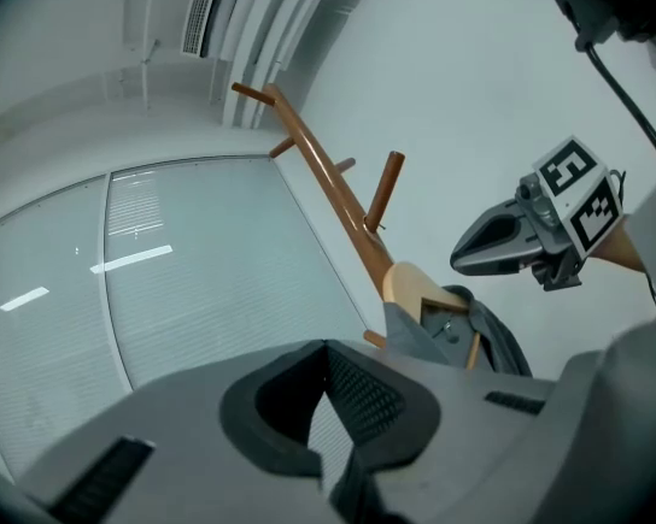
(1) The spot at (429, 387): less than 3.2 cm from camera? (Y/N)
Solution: N
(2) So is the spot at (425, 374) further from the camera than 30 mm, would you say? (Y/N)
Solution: Y
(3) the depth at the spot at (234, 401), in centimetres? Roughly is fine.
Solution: Roughly 5 cm
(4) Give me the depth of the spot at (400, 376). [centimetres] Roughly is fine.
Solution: Roughly 7 cm
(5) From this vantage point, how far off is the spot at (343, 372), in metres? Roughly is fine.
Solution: Roughly 0.09 m
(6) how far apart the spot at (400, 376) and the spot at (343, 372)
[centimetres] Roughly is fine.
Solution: Roughly 3 cm
